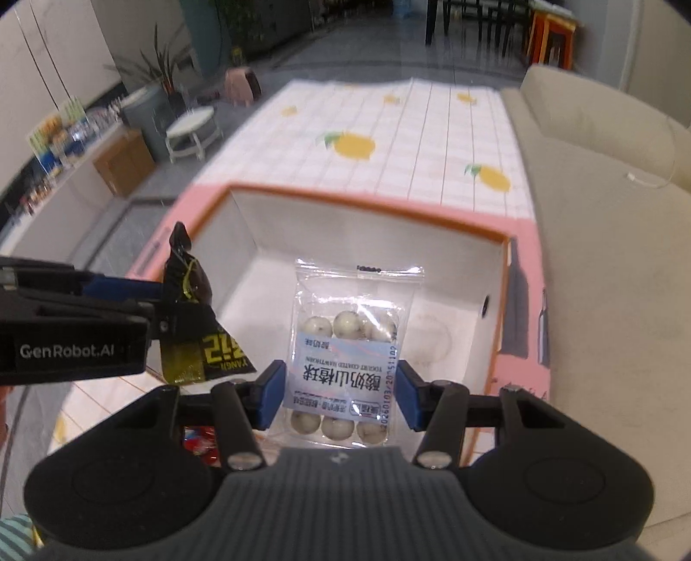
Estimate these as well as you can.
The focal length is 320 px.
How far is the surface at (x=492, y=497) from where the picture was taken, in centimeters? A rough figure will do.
4 centimeters, roughly.
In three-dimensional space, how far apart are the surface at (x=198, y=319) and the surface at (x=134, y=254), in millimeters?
The distance is about 1174 millimeters.
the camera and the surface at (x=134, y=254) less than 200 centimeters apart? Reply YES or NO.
YES.
